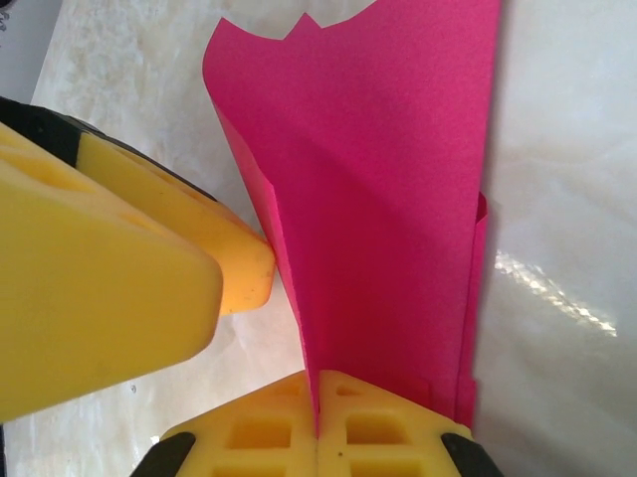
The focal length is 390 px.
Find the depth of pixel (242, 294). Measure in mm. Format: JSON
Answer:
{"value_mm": 99}
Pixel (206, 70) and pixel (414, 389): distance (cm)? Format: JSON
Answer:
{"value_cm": 14.0}
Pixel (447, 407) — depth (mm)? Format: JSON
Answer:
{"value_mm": 80}
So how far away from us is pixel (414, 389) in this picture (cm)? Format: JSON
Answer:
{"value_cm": 8.5}
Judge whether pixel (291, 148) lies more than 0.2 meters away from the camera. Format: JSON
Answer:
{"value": false}
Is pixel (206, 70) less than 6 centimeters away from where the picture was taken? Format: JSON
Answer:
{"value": false}
